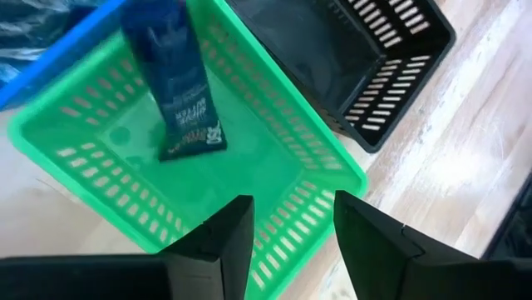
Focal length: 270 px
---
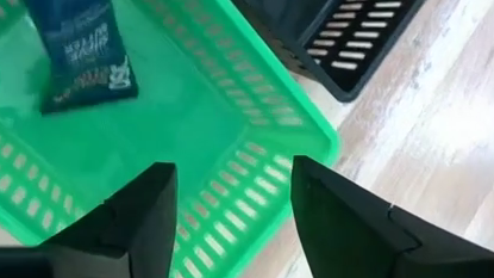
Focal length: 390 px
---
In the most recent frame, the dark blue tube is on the left.
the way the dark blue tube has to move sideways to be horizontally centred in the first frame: right.
